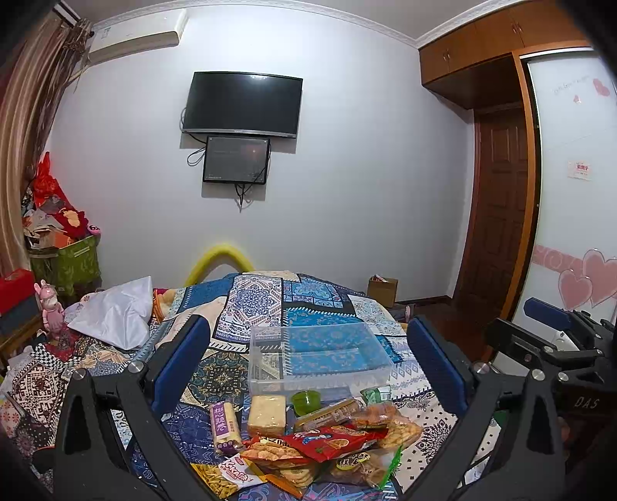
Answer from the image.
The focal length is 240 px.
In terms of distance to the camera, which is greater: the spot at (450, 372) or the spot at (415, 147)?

spot at (415, 147)

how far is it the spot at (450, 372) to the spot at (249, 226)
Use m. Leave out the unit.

1.52

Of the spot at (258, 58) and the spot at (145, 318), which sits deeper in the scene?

spot at (258, 58)

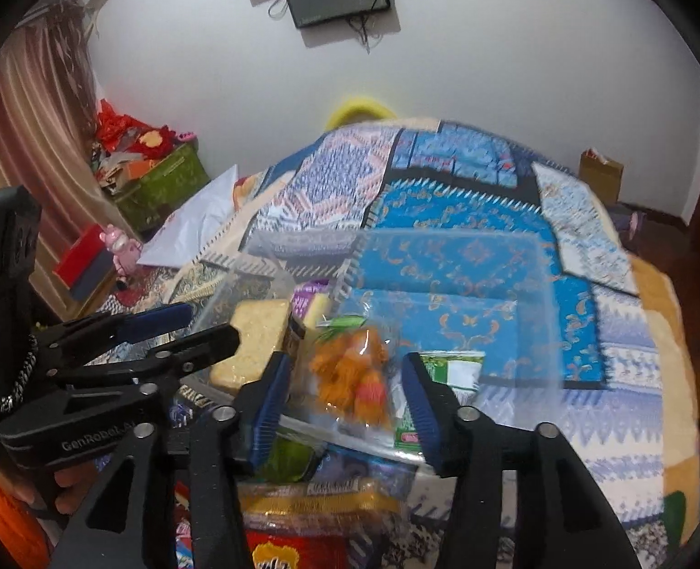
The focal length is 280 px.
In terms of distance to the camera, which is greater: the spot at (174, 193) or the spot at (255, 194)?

spot at (174, 193)

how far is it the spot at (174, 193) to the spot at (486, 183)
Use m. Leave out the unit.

1.51

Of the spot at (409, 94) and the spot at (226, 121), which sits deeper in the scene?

spot at (226, 121)

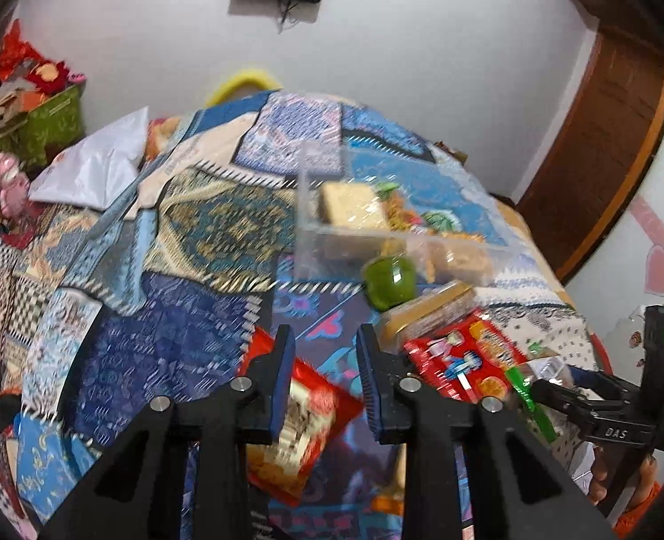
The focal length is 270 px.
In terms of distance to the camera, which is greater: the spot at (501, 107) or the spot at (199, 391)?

spot at (501, 107)

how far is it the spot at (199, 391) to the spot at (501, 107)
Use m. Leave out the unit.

2.02

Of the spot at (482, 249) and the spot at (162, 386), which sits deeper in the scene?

spot at (482, 249)

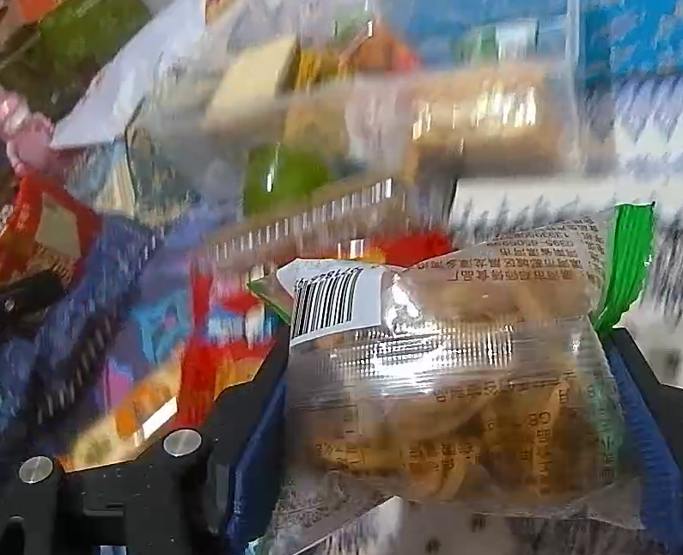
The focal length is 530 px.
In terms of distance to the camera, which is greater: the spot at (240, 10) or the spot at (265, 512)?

spot at (240, 10)

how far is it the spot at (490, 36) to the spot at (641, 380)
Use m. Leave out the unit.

0.26

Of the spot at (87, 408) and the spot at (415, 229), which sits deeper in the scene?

spot at (87, 408)

